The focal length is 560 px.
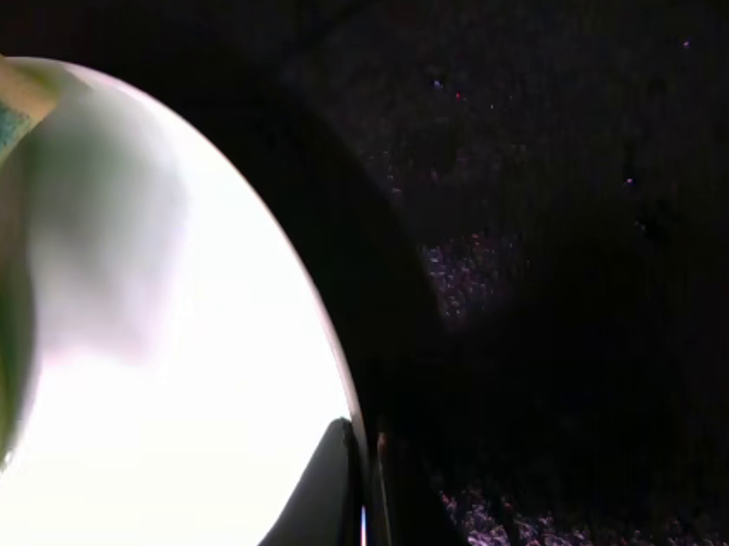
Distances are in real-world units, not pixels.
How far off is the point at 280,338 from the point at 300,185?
32 millimetres

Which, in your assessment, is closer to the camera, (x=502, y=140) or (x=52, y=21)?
(x=502, y=140)

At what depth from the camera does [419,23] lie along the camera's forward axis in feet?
0.356

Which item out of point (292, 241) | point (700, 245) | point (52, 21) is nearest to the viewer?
point (700, 245)

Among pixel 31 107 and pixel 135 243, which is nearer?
pixel 31 107

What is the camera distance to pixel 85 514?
0.134m

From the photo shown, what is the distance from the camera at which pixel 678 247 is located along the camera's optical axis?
3.75 inches

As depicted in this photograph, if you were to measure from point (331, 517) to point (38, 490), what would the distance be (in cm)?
11.0

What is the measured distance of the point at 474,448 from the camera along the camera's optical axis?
106 mm

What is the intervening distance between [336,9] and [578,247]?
68 mm

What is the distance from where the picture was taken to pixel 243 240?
11.6 centimetres

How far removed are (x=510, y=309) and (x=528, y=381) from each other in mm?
14

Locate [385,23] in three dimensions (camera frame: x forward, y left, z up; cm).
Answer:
(11.1, -0.4, 5.0)

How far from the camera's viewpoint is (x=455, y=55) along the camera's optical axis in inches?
4.20

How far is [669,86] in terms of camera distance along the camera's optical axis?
0.095 metres

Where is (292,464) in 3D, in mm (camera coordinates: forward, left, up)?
(113, 15, -38)

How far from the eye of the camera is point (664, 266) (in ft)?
0.315

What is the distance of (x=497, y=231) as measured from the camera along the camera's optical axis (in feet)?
0.344

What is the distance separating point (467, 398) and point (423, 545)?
0.048 meters

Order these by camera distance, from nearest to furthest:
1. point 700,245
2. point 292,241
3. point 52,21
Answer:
point 700,245 < point 292,241 < point 52,21

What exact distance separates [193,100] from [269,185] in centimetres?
2.8

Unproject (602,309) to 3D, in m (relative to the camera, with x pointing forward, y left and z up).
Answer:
(0.099, -0.042, -0.006)

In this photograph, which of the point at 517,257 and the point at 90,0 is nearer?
the point at 517,257
